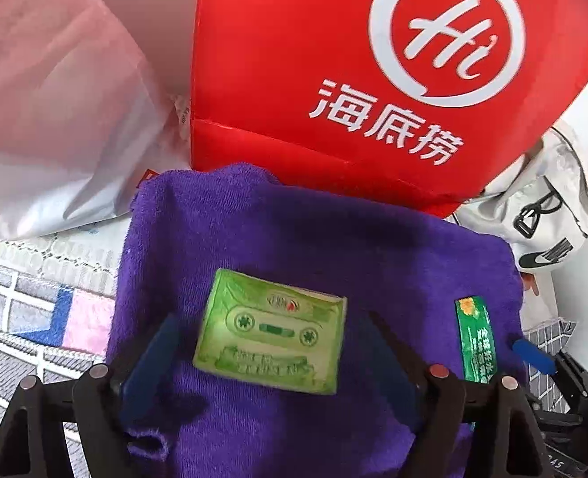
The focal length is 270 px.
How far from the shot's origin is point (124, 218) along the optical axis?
0.510 ft

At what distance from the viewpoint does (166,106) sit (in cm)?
14.8

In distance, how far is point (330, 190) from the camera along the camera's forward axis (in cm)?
19.1

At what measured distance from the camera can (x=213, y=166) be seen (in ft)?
0.582

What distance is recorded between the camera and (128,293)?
4.28 inches

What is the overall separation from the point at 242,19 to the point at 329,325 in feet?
0.502

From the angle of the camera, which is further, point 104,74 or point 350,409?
point 350,409

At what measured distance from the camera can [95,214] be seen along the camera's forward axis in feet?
0.430

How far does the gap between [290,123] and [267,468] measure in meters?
0.199

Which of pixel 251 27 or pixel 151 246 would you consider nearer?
pixel 251 27

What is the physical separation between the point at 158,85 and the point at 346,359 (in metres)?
0.209

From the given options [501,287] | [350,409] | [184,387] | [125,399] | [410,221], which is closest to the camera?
[125,399]

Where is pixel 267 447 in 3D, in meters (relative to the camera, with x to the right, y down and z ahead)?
(-0.012, 0.120, 0.123)

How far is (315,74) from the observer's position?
11.4cm

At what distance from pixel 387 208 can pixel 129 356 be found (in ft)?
0.568

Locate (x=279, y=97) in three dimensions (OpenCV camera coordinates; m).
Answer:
(-0.006, -0.073, 0.128)

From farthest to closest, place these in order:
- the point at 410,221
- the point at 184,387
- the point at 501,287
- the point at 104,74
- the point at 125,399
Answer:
the point at 501,287 > the point at 410,221 > the point at 184,387 > the point at 104,74 > the point at 125,399

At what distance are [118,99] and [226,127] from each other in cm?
6.6

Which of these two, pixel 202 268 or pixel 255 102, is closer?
pixel 255 102

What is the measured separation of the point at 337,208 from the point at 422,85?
0.299ft

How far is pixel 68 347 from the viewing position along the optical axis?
0.109 m

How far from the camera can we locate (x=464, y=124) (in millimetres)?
127

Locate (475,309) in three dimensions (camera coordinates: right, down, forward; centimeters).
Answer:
(17.6, 6.6, 21.5)
